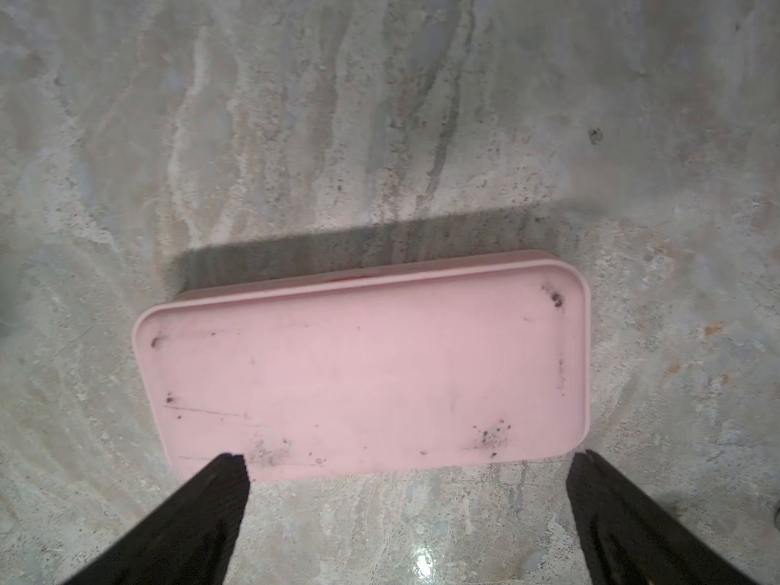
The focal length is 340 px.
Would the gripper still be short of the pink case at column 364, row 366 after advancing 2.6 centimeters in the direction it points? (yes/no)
Yes.

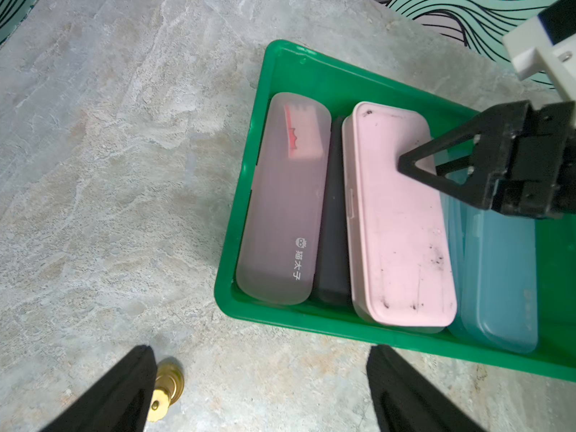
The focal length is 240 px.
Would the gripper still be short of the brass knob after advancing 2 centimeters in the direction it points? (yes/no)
Yes.

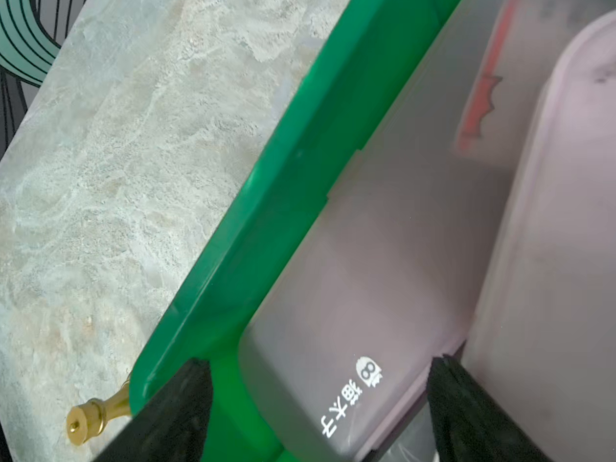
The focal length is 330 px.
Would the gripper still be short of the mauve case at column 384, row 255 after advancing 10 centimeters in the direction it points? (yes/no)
No.

